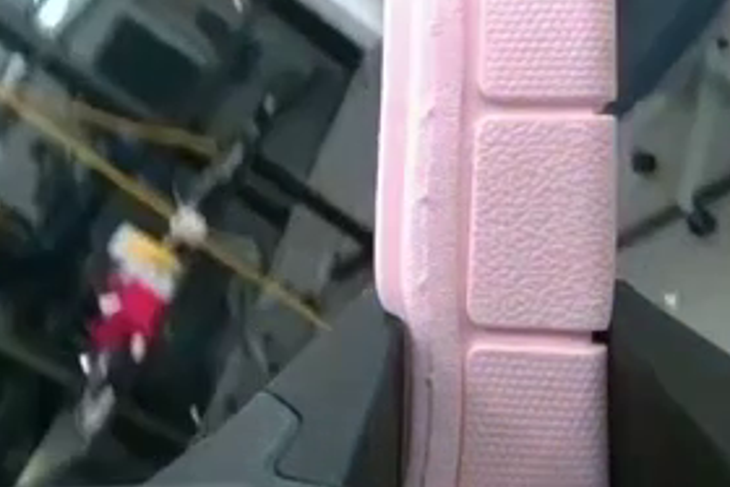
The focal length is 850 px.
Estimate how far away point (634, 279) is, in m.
2.23
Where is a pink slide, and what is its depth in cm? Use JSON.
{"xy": [494, 204], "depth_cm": 9.2}
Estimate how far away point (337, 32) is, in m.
4.64
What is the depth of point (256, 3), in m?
4.50
